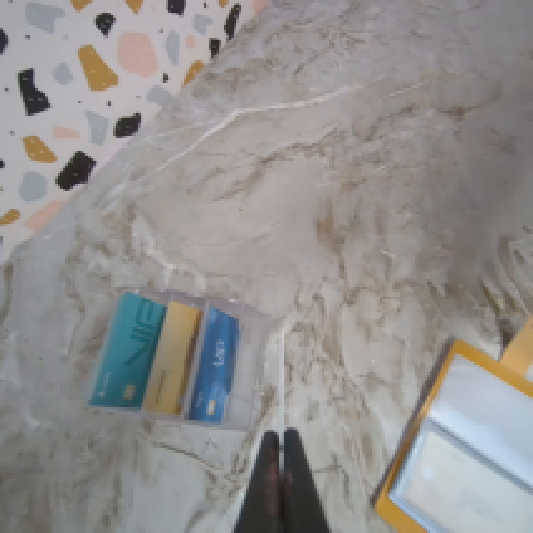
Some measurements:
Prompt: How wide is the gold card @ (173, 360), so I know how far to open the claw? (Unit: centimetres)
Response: About 3.2cm.

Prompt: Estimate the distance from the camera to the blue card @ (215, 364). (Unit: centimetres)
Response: About 26.9cm.

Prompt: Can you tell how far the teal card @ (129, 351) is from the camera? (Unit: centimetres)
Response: About 25.5cm.

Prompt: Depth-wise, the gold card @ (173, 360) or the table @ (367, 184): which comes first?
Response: The gold card.

